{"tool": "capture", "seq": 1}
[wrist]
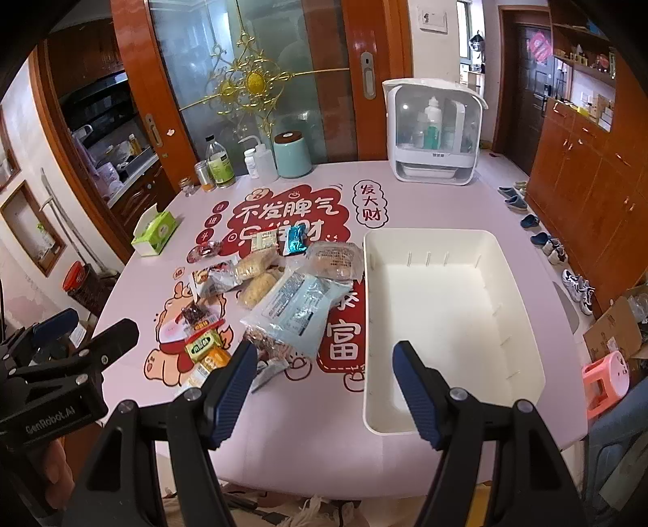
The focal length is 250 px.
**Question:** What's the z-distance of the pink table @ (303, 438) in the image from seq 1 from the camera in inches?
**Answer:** ~11.7 inches.

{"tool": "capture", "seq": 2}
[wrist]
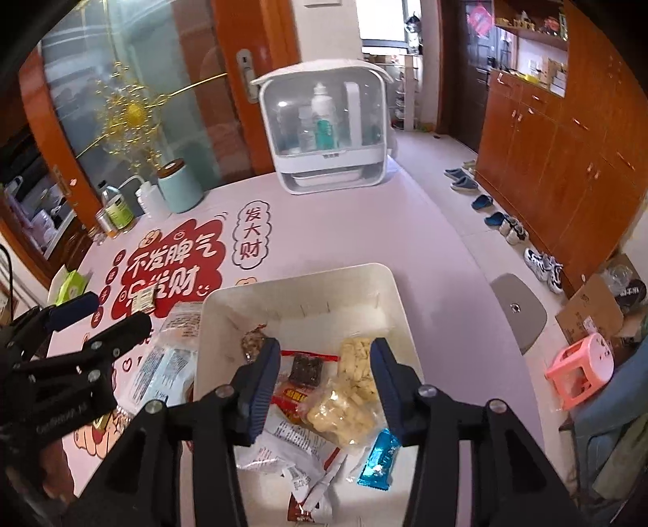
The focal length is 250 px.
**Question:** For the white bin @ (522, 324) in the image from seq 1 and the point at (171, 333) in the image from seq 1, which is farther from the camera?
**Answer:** The point at (171, 333) in the image from seq 1.

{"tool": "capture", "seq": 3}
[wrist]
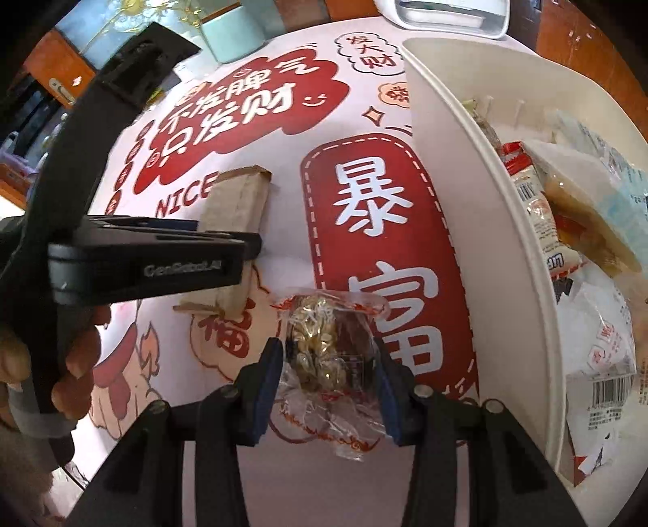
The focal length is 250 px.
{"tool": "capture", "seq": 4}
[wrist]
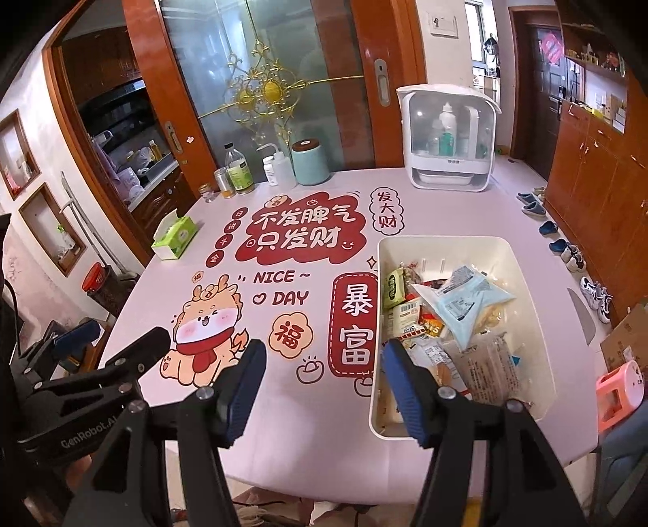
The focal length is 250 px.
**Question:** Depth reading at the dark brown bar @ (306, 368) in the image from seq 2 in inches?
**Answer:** ~11.8 inches.

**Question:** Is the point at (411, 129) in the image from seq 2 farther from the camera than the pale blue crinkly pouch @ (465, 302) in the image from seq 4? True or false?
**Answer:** True.

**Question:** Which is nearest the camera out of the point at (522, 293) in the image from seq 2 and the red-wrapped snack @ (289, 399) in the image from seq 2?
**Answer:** The red-wrapped snack @ (289, 399) in the image from seq 2.

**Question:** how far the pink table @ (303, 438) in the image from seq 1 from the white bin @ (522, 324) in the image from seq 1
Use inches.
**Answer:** ~14.0 inches.

